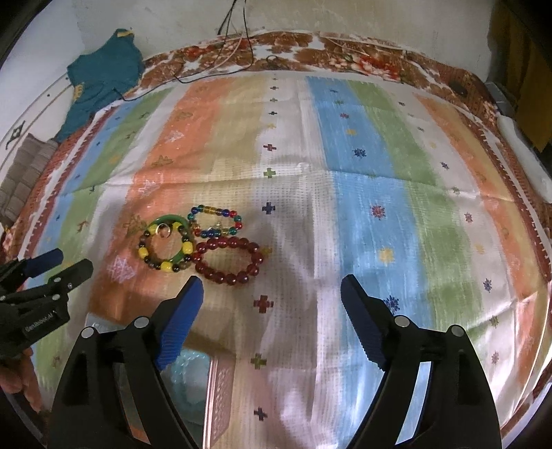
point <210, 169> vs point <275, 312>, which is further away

point <210, 169>

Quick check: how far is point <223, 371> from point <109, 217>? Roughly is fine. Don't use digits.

twenty-nine centimetres

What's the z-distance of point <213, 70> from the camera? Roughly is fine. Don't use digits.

fifty-two centimetres

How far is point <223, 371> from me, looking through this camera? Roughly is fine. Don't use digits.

fourteen centimetres

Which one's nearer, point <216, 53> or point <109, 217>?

point <109, 217>

